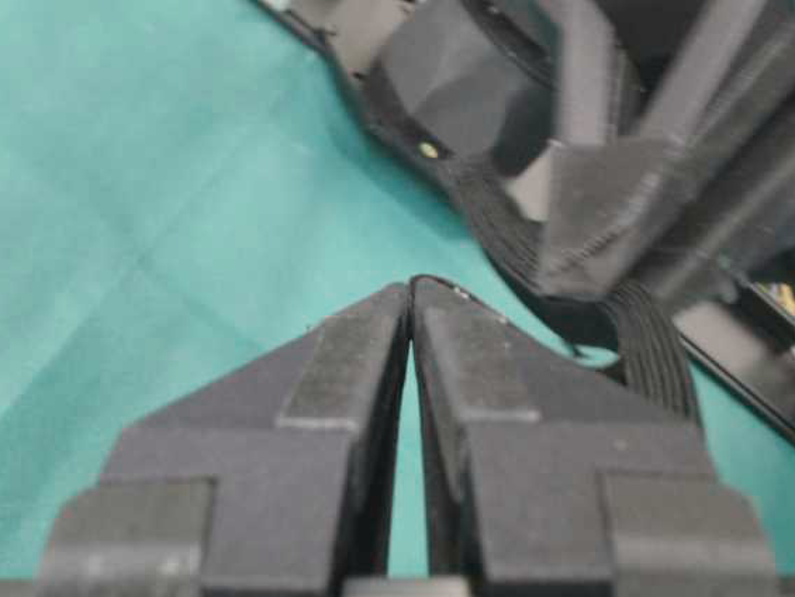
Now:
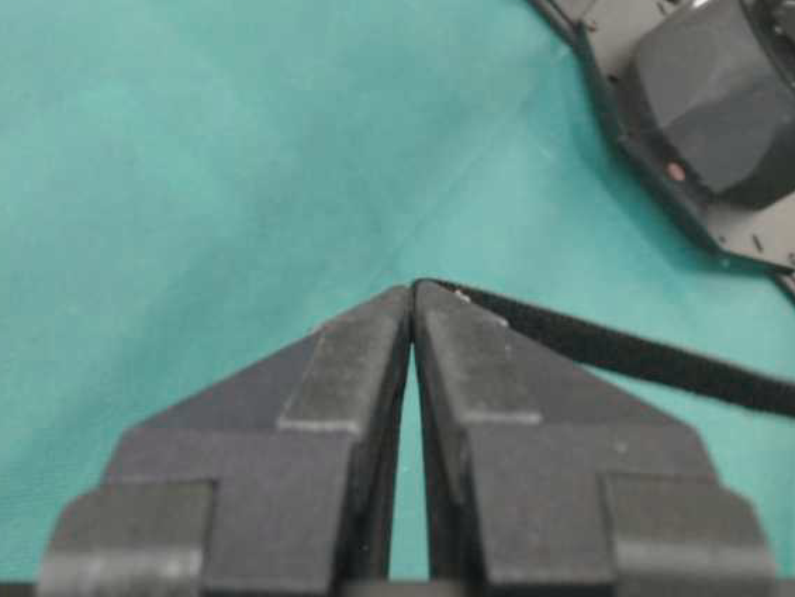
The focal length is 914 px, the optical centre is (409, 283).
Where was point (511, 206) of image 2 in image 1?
[267, 198]
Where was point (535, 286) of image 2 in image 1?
[298, 266]
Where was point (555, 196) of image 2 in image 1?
[312, 185]
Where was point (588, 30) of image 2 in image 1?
[330, 35]
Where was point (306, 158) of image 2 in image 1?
[44, 174]
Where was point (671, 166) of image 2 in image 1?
[423, 146]
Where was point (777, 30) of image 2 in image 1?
[493, 10]
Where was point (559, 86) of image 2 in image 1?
[308, 88]
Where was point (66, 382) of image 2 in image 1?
out of view
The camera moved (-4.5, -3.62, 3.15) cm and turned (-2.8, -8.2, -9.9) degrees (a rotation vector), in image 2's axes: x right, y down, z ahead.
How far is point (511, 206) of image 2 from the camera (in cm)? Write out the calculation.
Same point in image 1: (267, 198)
Lens distortion: small
Without the rotation = (267, 198) rotated by (2.8, 8.2, 9.9) degrees = (418, 142)
Parallax in x = 418 - 511 = -93 px
Pixels from centre = 418 - 409 = 9 px
Depth = (focal length * move right - pixels from centre * move ahead) / parallax = (914 * (-4.5) - 9 * 3.15) / (-93) = (-4113 - 28.35) / (-93) = -4141.35 / (-93) = 44.5 cm
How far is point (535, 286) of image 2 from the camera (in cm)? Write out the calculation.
Same point in image 1: (298, 266)
Lens distortion: small
Without the rotation = (298, 266) rotated by (2.8, 8.2, 9.9) degrees = (437, 214)
Parallax in x = 437 - 535 = -98 px
Pixels from centre = 437 - 409 = 28 px
Depth = (focal length * move right - pixels from centre * move ahead) / parallax = (914 * (-4.5) - 28 * 3.15) / (-98) = (-4113 - 88.2) / (-98) = -4201.2 / (-98) = 42.9 cm
